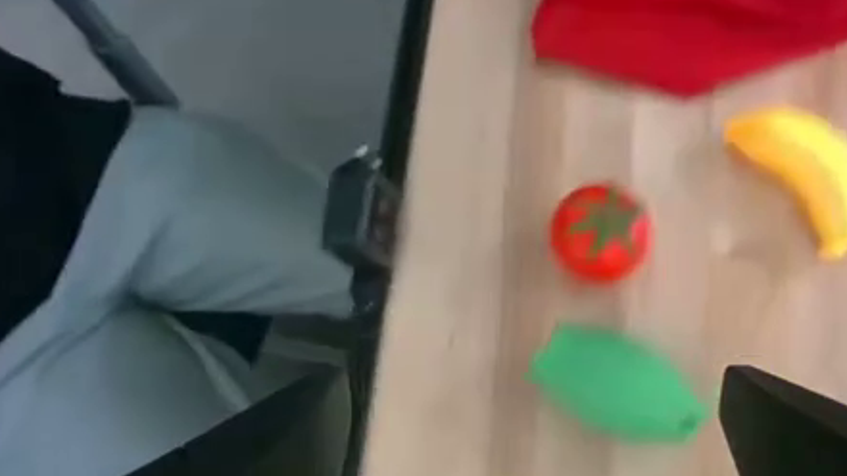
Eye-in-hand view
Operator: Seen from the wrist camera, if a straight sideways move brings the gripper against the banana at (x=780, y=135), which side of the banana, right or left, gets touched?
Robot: left
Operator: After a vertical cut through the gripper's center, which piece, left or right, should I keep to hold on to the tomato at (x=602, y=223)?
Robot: right
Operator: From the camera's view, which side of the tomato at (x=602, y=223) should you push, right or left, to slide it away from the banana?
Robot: right
